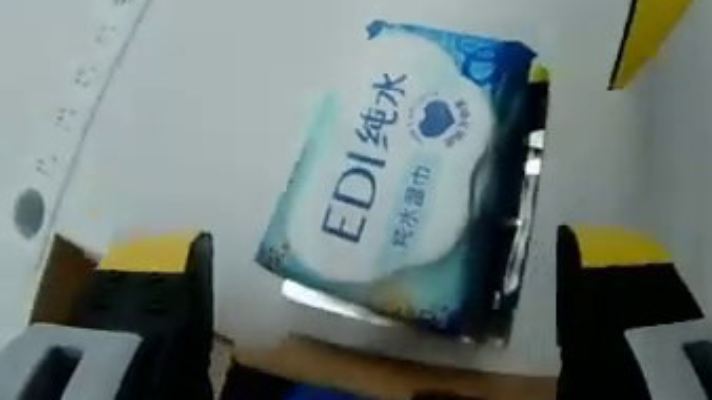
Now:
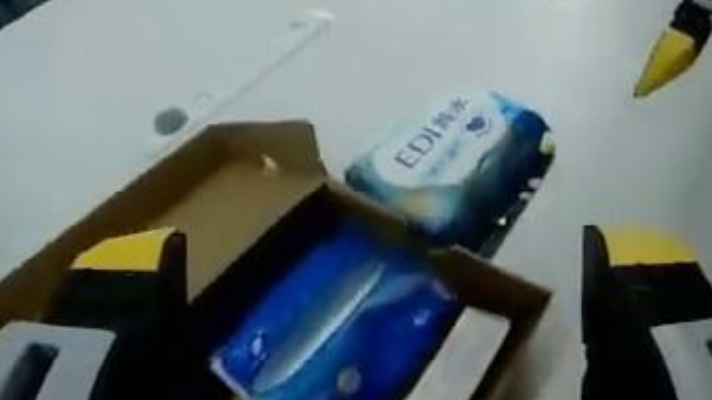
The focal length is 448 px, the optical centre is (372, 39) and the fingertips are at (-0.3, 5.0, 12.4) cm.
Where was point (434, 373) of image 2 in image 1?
out of view
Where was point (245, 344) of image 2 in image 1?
out of view
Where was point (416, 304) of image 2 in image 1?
out of view
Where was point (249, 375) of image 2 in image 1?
out of view
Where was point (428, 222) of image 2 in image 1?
[423, 318]
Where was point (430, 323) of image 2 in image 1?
out of view
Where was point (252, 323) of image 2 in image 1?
out of view
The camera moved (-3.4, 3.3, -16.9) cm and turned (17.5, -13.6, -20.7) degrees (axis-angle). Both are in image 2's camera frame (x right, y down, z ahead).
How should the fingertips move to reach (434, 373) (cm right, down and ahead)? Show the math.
In image 1: out of view, so can't triangulate
Estimated depth: about 17.8 cm
Right of the camera: about 3.1 cm
Down from the camera: about 16.9 cm
From the fingertips = (right, down, depth) - fingertips = (3.1, 16.9, 17.8) - (-0.3, 5.0, 12.4) = (3.4, 11.9, 5.4) cm
Would the fingertips close on that exact spot? no
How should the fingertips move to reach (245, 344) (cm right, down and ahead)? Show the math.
In image 1: out of view, so can't triangulate
Estimated depth: about 20.4 cm
Right of the camera: about -7.3 cm
Down from the camera: about 17.4 cm
From the fingertips = (right, down, depth) - fingertips = (-7.3, 17.4, 20.4) - (-0.3, 5.0, 12.4) = (-7.0, 12.4, 8.0) cm
Would the fingertips close on that exact spot? no
